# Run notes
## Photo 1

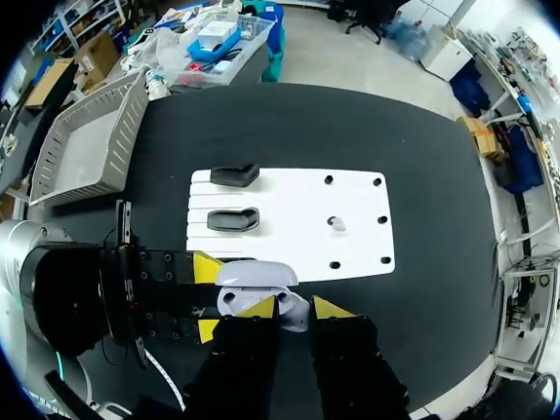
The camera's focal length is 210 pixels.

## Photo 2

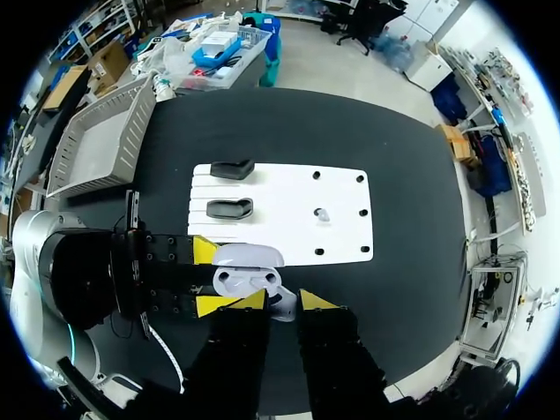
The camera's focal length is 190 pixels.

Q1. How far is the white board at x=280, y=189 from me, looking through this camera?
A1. 28.7 centimetres

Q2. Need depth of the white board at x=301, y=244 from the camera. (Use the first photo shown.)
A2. 27.0 centimetres

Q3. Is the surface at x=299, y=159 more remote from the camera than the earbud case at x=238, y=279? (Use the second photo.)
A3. Yep

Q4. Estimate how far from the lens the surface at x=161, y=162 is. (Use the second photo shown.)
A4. 28.8 centimetres

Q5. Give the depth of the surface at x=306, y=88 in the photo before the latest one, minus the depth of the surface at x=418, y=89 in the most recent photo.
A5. -123.6 centimetres

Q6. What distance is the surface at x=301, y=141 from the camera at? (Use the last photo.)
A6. 31.7 centimetres

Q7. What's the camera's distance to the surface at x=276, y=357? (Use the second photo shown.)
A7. 24.0 centimetres

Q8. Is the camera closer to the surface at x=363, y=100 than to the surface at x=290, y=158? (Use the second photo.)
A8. Nope

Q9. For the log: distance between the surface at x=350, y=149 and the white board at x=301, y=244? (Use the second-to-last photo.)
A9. 17.7 centimetres

